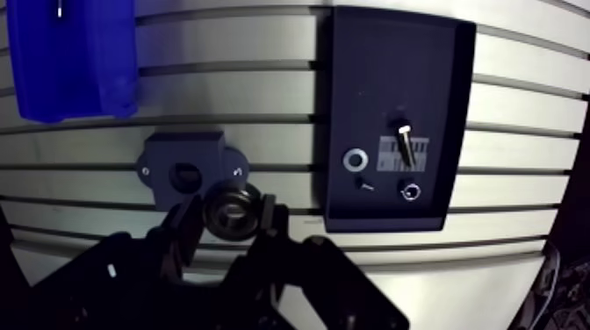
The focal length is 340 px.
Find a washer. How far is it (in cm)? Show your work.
Pixel: (355, 151)
Endpoints: (342, 160), (368, 160)
Span in pixels = 368 - 342 = 26 px
Physical span ~ 2.4 cm
Depth = focal length * physical span / span in pixels = 340 * 2.4 / 26 = 31.4 cm
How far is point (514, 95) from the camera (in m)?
0.288
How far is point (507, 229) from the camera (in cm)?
36.0
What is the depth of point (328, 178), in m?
0.300
